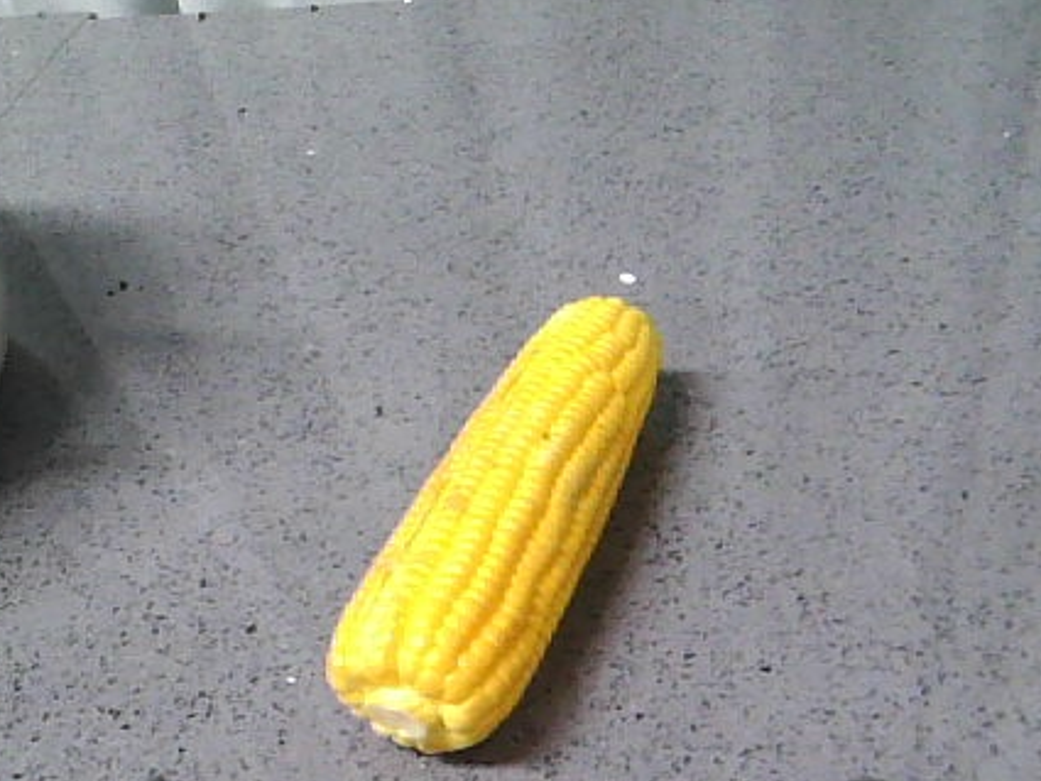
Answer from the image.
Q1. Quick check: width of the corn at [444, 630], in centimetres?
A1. 4.8 cm.

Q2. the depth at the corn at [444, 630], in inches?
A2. 11.3 in.

